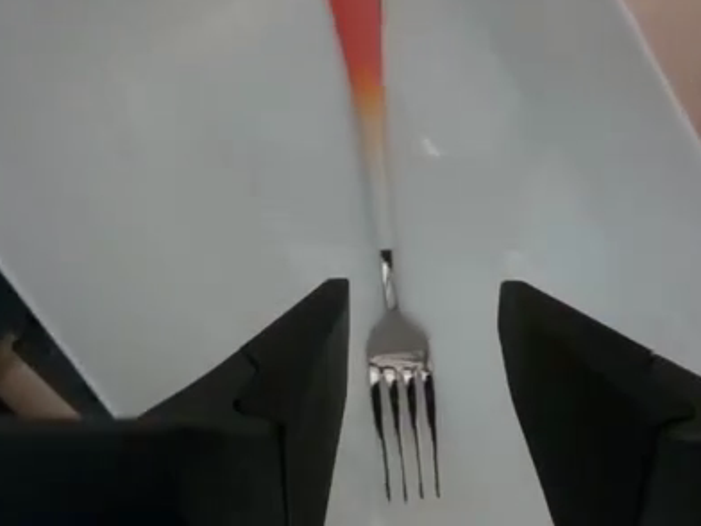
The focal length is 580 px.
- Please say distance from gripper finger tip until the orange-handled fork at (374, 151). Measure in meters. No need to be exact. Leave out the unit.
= 0.09
